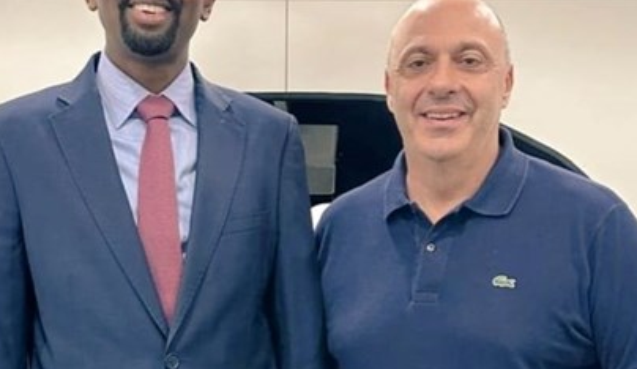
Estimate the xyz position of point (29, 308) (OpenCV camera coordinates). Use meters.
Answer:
(-0.40, 0.17, 1.17)

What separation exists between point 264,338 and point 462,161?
0.39 m

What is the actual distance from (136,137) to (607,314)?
710 millimetres

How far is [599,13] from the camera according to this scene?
1.85m

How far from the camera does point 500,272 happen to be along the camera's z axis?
119cm

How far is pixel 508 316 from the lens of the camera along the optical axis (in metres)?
1.17

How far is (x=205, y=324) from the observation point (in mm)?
1135

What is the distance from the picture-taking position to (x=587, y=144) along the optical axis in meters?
1.88

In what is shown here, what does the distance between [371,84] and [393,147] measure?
408 millimetres

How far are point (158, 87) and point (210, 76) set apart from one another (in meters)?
0.63

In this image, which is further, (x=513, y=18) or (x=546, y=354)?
(x=513, y=18)

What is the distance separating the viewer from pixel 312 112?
2.02m

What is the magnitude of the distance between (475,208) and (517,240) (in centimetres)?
8

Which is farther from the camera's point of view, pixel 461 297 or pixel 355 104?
pixel 355 104

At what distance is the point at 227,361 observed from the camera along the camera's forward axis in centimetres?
116

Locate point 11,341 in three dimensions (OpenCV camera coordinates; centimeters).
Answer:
(-41, 21, 114)

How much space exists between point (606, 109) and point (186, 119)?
40.9 inches

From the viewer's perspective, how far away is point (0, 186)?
1.13 metres

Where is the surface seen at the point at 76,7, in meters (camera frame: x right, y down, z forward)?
(-0.54, -0.40, 1.86)

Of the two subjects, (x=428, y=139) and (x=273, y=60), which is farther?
(x=273, y=60)

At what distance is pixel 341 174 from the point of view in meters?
2.23
